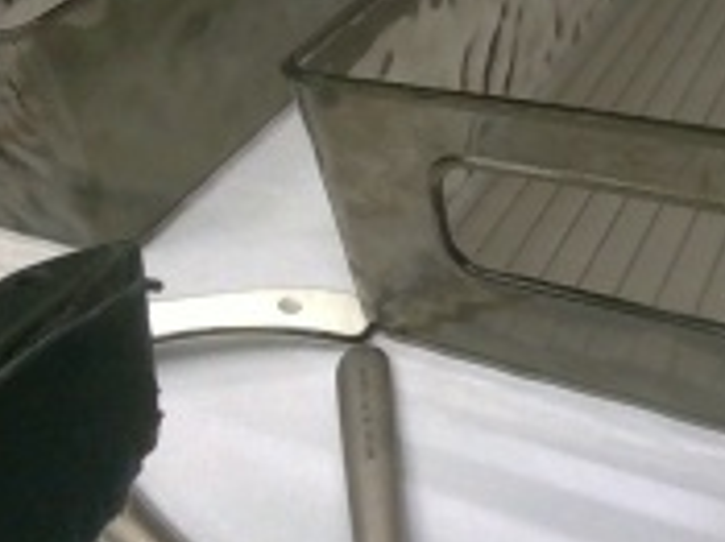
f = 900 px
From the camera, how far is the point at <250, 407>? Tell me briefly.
About 22.9 cm from the camera.

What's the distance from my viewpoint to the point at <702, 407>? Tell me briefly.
Close to 18.5 cm.

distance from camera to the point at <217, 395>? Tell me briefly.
23.4 cm.

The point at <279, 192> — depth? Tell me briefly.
About 29.7 cm.

